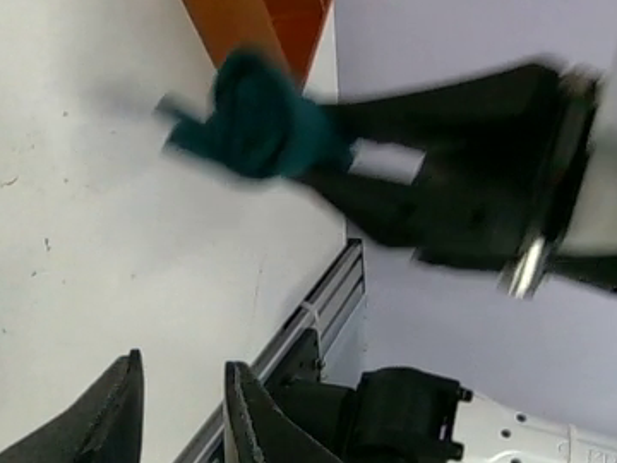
**Question:** What's the distance to pixel [359, 302] from the camera position? A rough figure will do. Don't use digits.
**Answer:** Eight hundred eighteen millimetres

**Question:** Between pixel [153, 451] and pixel [247, 268], what's closest to the camera?
**Answer:** Pixel [153, 451]

**Question:** depth of pixel [335, 228]
A rough figure will do. Don't use digits.
**Answer:** Seven hundred twenty-nine millimetres

**Question:** the depth at pixel [523, 431]? A rough figure will do. Don't use digits.
**Answer:** Five hundred millimetres

**Question:** What distance is pixel [124, 271] from the camera at? A rough figure will do. Don't use digits.
**Answer:** Three hundred sixty-six millimetres

**Question:** What's the depth to pixel [50, 66]? A rough figure will do. Don't use digits.
**Answer:** Three hundred three millimetres

